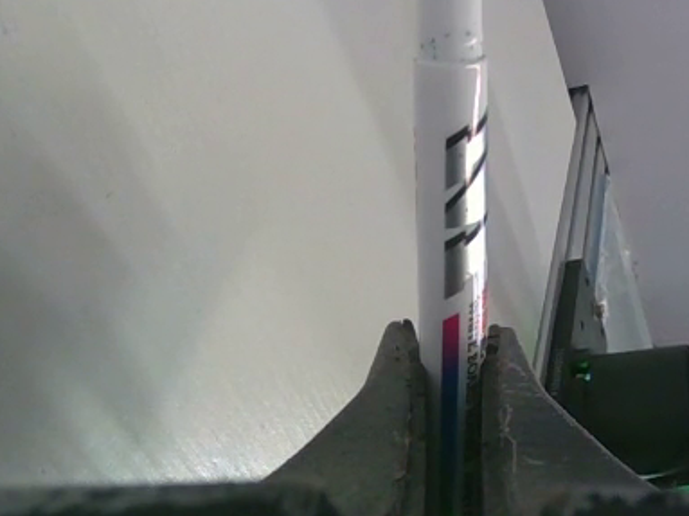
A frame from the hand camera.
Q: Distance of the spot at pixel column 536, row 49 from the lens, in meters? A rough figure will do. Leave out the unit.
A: 0.47
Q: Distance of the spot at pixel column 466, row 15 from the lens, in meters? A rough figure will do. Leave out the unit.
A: 0.09
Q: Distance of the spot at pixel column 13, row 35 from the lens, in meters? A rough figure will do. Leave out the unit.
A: 0.13
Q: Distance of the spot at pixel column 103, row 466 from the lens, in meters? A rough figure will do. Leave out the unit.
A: 0.13
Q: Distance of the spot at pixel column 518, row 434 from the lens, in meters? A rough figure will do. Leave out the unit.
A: 0.09
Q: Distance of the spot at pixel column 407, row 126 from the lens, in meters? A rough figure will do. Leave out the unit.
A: 0.27
